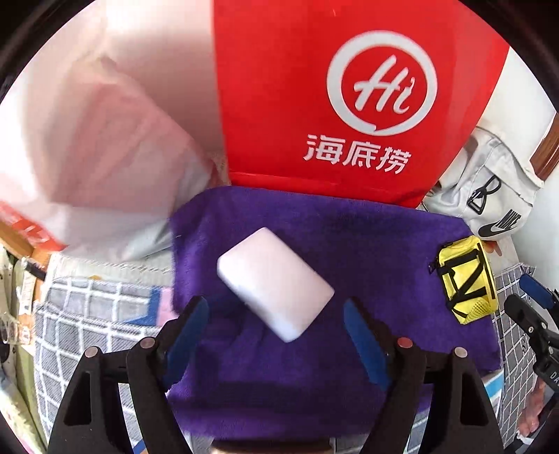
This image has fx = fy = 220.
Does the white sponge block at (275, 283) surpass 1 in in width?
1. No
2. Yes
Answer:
2
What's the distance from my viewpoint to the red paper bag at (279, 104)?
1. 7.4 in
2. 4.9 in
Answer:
2
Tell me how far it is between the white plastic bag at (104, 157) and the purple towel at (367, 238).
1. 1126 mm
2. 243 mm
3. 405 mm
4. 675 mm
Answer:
2
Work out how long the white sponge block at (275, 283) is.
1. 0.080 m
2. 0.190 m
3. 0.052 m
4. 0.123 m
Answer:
1
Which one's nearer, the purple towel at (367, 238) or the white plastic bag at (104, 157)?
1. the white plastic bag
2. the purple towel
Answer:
1
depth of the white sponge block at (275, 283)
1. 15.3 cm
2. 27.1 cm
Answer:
1
